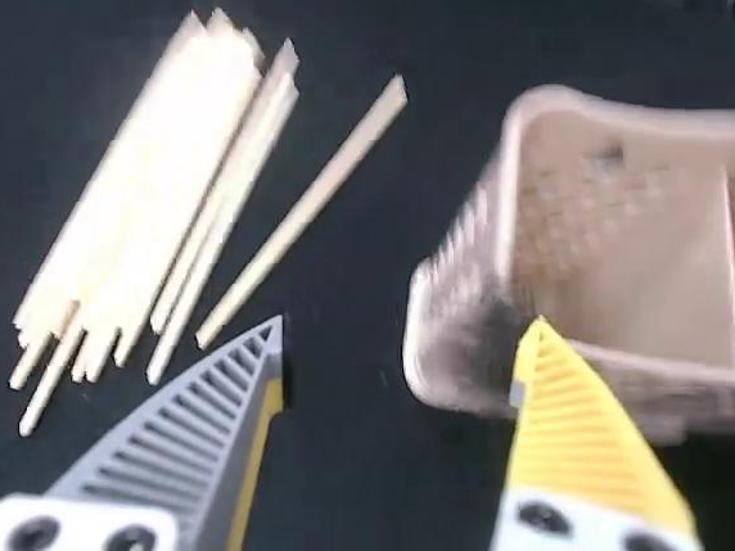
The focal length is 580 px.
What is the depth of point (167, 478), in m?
0.09
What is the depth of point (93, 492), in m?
0.08
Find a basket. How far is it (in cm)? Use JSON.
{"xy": [613, 203], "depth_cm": 20.1}
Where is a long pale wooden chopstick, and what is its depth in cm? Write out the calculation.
Location: (391, 102)
Edge pixels: (201, 346), (403, 85)
Size in pixels = sqrt((403 - 201)^2 + (346 - 85)^2) = 330 px
Real size: about 19.3 cm
Distance from the camera = focal length * real size / size in pixels = 580 * 19.3 / 330 = 33.9 cm
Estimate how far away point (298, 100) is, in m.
0.35
